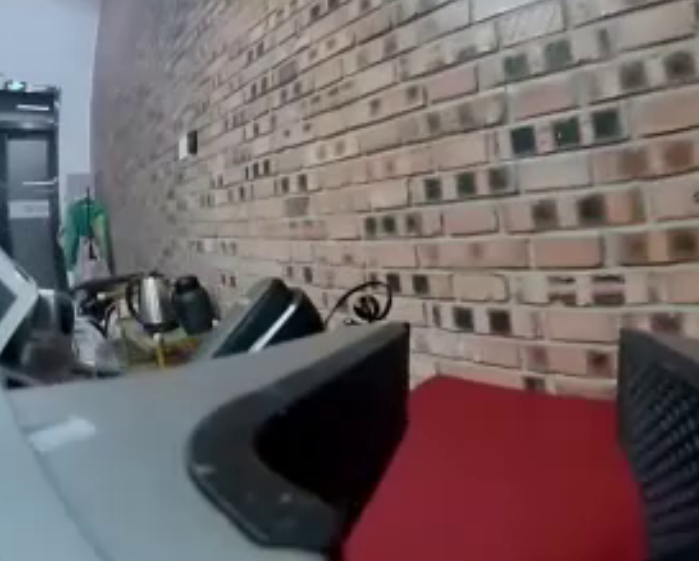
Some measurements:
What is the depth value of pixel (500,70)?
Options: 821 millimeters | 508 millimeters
508 millimeters

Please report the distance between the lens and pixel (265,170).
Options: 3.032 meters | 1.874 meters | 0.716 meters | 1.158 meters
1.158 meters

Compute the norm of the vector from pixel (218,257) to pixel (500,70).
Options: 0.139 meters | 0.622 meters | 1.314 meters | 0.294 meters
1.314 meters

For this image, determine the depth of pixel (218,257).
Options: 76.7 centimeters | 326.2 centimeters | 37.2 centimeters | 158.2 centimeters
158.2 centimeters

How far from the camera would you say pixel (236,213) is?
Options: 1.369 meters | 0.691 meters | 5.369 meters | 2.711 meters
1.369 meters

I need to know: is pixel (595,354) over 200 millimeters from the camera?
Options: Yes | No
Yes

